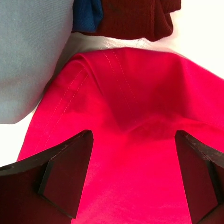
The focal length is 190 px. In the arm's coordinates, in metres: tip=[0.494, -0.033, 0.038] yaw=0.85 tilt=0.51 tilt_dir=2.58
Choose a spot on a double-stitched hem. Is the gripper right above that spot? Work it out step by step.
Double-stitched hem: pixel (82, 77)
Spot straight below the gripper: (134, 125)
Gap right in the picture ≈ -0.043 m
Gap up in the picture ≈ 0.041 m
Picture right, in the arm's axes = (cos(yaw), sin(yaw)) = (cos(0.85), sin(0.85)) = (0.660, 0.751)
Picture up, in the arm's axes = (-sin(yaw), cos(yaw)) = (-0.751, 0.660)
Move = gap right · picture right + gap up · picture up = -0.043 · (0.660, 0.751) + 0.041 · (-0.751, 0.660) = (-0.059, -0.005) m
New position = tip + move = (0.494, -0.033) + (-0.059, -0.005) = (0.435, -0.038) m
Length of the move = √((-0.059)² + (-0.005)²) = 0.059 m
Lined up (within 0.02 m)? 0.059 ≥ 0.02, so no
